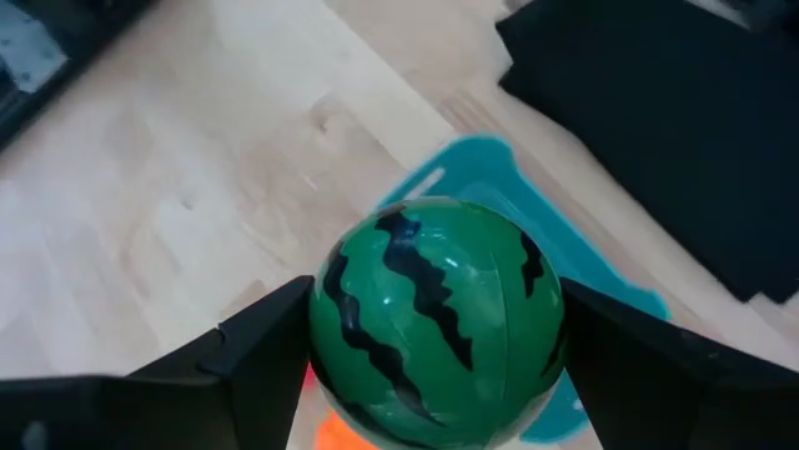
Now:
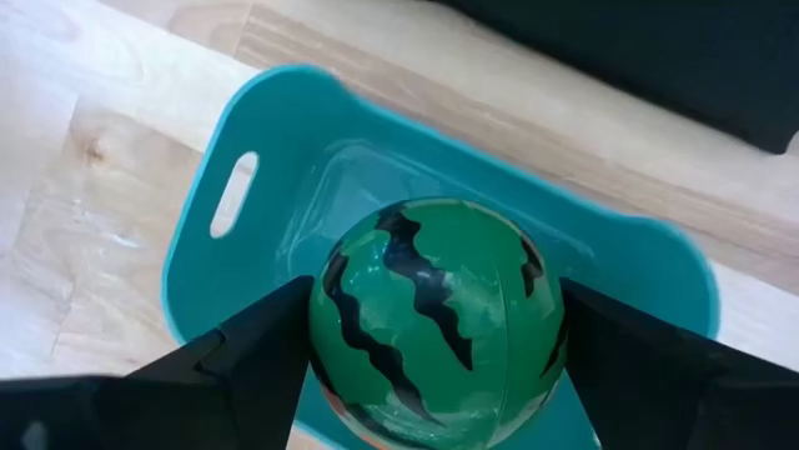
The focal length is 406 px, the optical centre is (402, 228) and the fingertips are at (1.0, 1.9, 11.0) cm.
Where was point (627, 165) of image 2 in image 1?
[648, 270]
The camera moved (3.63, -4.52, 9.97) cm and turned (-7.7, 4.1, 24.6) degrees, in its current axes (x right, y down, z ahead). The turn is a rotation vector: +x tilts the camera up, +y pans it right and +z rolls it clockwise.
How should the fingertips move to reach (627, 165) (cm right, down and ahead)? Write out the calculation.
Same point in image 1: (648, 270)
Lens distortion: small
Corrected for the turn = (648, 270) rotated by (7.7, -4.1, -24.6) degrees = (597, 119)
Parallax in y = 119 − 165 = -46 px
Pixels from centre = 119 − 228 = -109 px
Depth = (focal length × move down − pixels from centre × move ahead) ÷ parallax = (406 × (-4.52) − (-109) × 9.97) ÷ (-46) = (-1835.12 − (-1086.73)) ÷ (-46) = -748.39 ÷ (-46) = 16.3 cm
Right of the camera = (x − centre x) × depth ÷ focal length = (627 − 402) × 16.3 ÷ 406 = 9.0 cm
Down from the camera = (y − centre y) × depth ÷ focal length = (165 − 228) × 16.3 ÷ 406 = -2.5 cm
Offset = (right, down, depth) − fingertips = (9.0, -2.5, 16.3) − (1.0, 1.9, 11.0) = (8.0, -4.4, 5.3) cm
Would closing now pinch that exact spot? no
